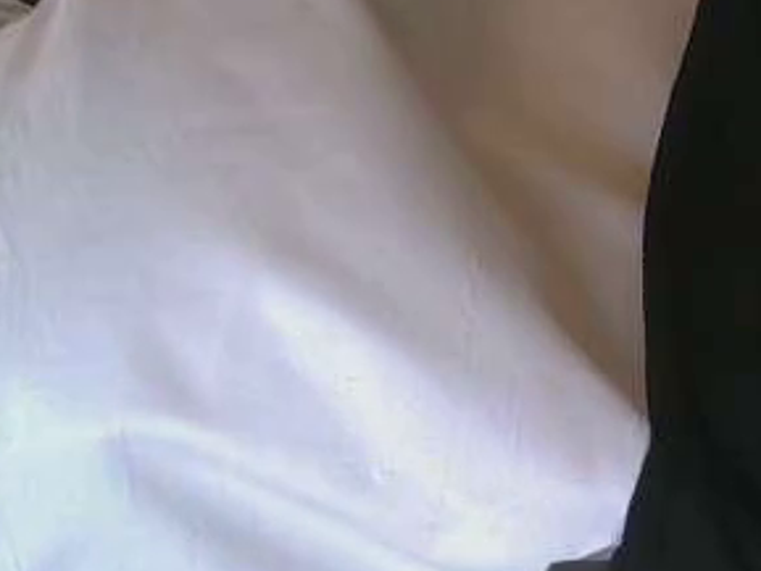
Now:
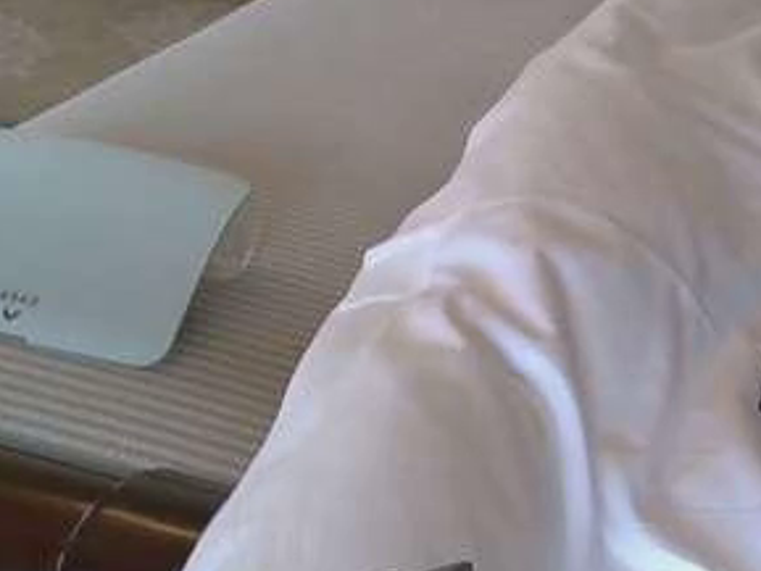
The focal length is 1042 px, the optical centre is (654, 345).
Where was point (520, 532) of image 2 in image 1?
out of view
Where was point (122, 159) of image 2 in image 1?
out of view
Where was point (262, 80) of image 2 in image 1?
out of view
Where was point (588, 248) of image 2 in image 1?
out of view
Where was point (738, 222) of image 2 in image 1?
out of view
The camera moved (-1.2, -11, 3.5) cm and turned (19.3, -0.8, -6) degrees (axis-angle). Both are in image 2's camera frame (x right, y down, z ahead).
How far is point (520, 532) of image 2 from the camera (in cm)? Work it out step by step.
Match in image 1: out of view, so can't triangulate
Estimated depth ≈ 32.3 cm
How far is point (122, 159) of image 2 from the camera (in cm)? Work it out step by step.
Match in image 1: out of view, so can't triangulate
Estimated depth ≈ 67.8 cm
